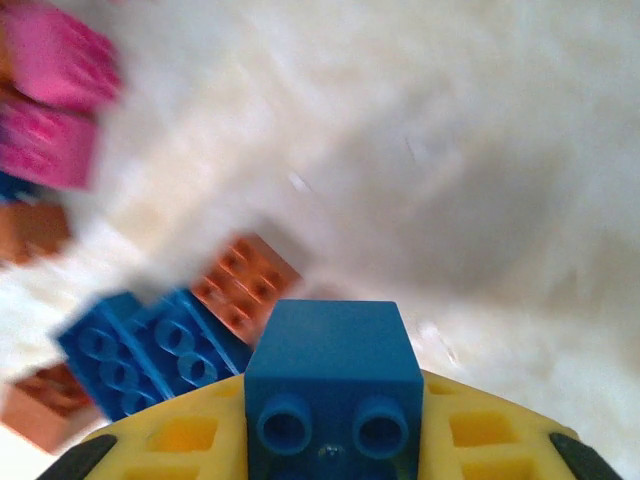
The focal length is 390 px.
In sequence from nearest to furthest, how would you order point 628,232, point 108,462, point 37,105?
point 108,462 < point 628,232 < point 37,105

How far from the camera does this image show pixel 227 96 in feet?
0.56

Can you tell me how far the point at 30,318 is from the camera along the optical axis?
19.7 cm

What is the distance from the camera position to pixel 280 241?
0.17m

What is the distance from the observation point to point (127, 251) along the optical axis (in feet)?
0.61

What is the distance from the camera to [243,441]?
6.2 centimetres

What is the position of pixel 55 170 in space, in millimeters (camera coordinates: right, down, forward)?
(-113, -31, 166)

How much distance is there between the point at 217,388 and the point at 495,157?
0.432ft

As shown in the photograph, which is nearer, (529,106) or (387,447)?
(387,447)

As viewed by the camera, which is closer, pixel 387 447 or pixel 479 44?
pixel 387 447

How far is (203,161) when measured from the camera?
17.5 centimetres

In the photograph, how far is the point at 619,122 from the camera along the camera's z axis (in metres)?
0.14

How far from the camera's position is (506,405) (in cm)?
7.0

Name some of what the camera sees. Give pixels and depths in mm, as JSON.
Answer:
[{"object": "blue brick", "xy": [333, 350], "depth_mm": 77}]

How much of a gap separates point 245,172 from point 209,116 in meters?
0.03

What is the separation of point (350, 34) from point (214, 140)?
7.3 centimetres

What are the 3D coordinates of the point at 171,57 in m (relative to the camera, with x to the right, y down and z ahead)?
(-0.067, -0.084, 0.175)

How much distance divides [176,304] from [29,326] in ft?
0.32
